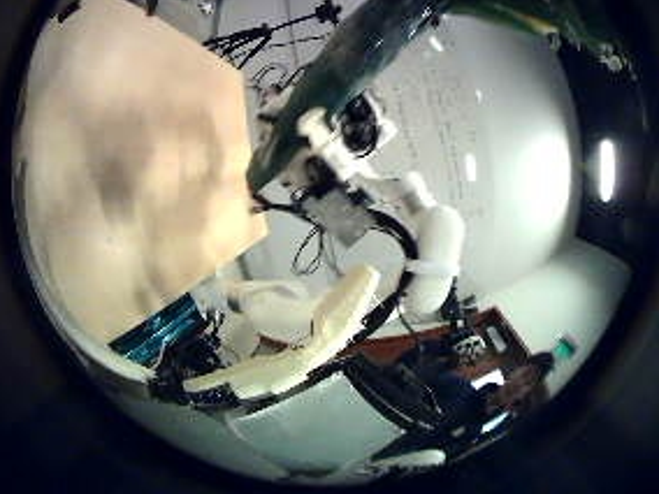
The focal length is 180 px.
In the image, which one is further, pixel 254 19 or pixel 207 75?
pixel 254 19

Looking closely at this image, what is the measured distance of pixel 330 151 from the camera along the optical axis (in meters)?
0.12

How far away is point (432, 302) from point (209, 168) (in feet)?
2.19

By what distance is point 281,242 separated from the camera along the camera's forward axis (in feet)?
4.57

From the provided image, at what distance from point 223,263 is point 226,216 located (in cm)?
15.8

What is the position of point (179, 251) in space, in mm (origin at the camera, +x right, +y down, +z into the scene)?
(-380, 53, 391)

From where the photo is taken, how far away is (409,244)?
272 mm

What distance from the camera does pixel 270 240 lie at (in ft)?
4.60

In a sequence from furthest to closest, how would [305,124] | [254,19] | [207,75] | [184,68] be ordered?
[254,19], [207,75], [184,68], [305,124]

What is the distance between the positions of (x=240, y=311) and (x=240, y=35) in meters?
1.17

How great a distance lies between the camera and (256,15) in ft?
1.61

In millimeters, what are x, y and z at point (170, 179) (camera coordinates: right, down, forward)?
(-414, -122, 336)

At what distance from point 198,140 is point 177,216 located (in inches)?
9.79

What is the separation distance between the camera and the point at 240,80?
505 millimetres

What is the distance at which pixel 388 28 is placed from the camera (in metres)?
0.04

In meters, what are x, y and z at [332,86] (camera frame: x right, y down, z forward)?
(0.002, -0.101, 0.081)

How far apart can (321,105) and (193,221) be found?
0.51 metres

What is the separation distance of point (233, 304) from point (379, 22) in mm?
592

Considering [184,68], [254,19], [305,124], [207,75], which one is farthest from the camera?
[254,19]

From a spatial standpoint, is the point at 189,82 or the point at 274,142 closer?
the point at 274,142

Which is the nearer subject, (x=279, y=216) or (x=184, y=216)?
(x=184, y=216)

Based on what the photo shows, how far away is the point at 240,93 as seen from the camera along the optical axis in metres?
0.53

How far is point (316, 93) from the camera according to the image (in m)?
0.09
